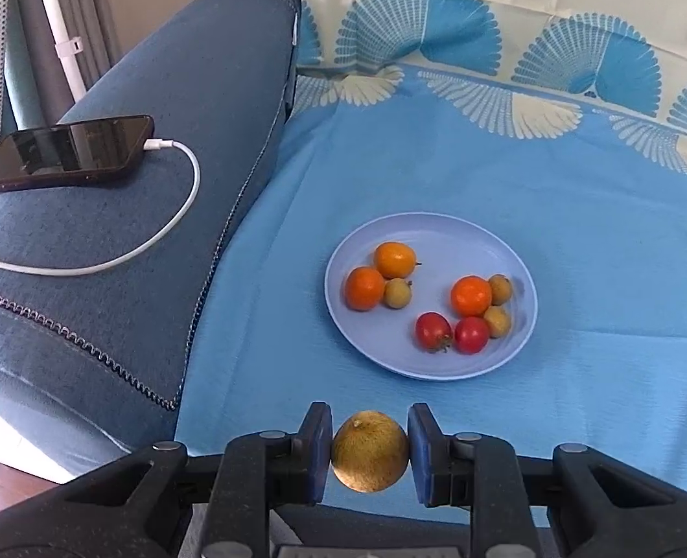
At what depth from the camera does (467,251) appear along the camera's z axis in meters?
0.461

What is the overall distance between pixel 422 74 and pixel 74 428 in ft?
2.082

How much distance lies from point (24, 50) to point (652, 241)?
979mm

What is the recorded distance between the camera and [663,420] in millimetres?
342

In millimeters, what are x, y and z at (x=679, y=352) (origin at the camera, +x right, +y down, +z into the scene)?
(328, 69, 385)

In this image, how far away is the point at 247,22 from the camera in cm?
55.2

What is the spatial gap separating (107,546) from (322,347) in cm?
33.3

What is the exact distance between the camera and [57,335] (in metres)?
0.246

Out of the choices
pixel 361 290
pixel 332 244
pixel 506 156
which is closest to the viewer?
pixel 361 290

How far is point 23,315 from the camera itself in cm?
24.2

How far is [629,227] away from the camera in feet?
1.640

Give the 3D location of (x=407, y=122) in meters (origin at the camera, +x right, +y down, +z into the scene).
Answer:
(0.083, -0.208, 0.615)

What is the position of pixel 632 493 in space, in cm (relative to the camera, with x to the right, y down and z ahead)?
(5.1, 3.8, 6.8)

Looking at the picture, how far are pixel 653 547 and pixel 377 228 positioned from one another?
0.428 metres

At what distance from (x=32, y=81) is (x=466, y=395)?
2.738 feet

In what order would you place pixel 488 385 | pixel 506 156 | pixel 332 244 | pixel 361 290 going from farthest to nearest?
1. pixel 506 156
2. pixel 332 244
3. pixel 361 290
4. pixel 488 385

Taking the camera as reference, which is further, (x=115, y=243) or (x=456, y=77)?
(x=456, y=77)

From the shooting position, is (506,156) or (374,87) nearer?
(506,156)

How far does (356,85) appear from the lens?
26.23 inches

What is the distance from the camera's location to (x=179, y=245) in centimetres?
34.9

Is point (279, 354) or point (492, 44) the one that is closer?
point (279, 354)

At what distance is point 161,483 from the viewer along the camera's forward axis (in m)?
0.079

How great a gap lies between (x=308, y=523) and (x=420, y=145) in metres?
0.454
